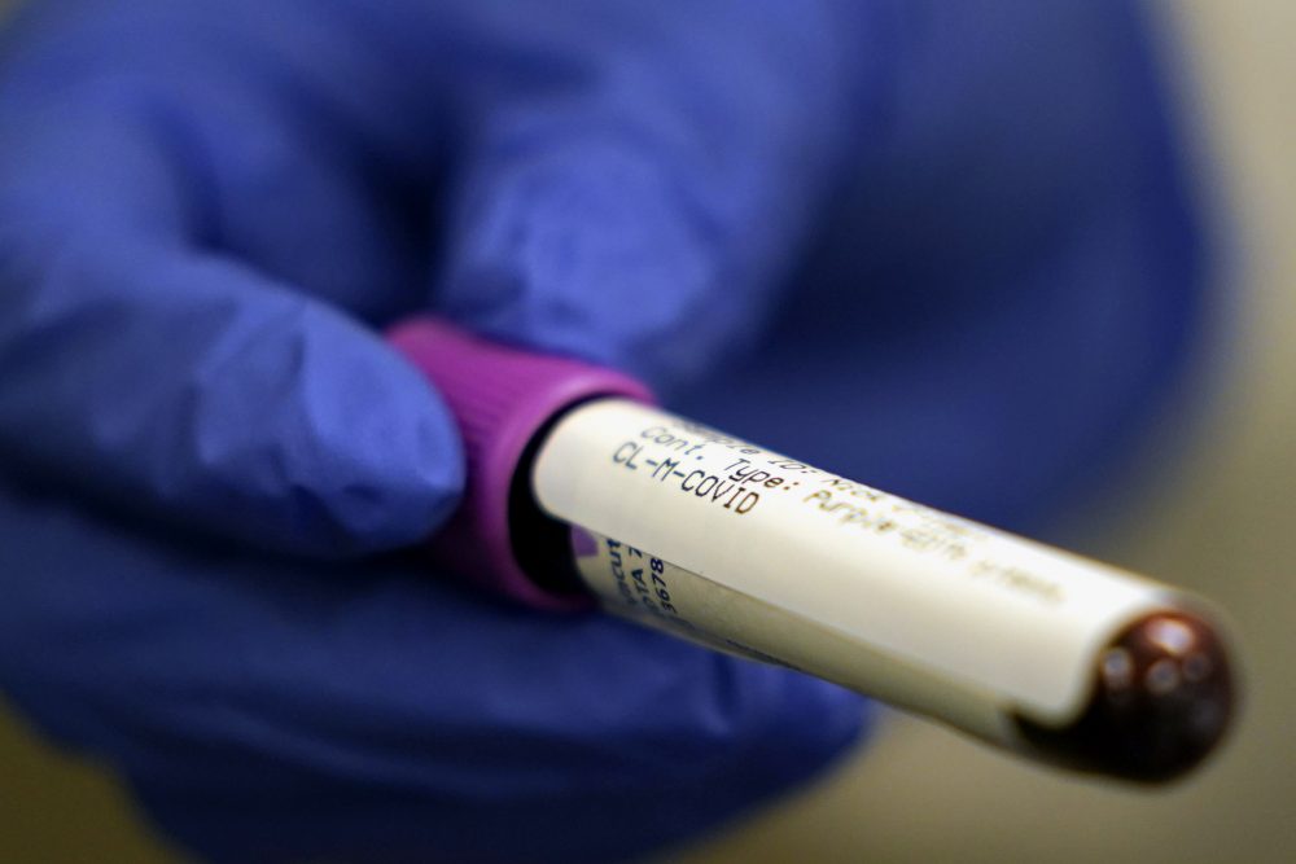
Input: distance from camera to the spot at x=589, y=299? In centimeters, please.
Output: About 17 cm.
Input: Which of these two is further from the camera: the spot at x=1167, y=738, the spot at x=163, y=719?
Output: The spot at x=163, y=719.
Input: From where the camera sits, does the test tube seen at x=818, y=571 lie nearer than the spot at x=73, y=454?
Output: Yes.
